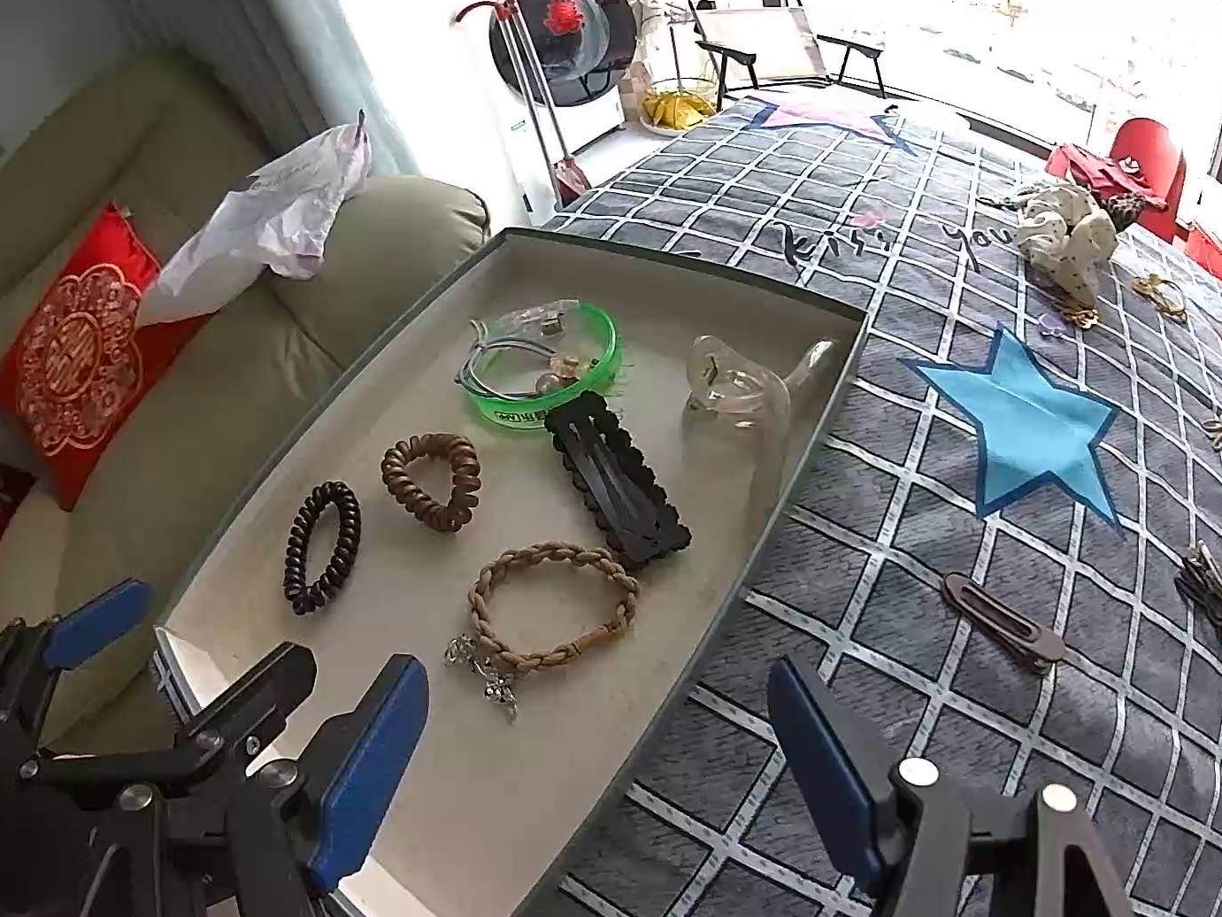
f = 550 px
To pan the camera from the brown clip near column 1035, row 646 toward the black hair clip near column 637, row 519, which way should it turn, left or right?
Left.
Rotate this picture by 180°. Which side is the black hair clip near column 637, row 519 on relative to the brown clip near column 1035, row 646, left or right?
Right.
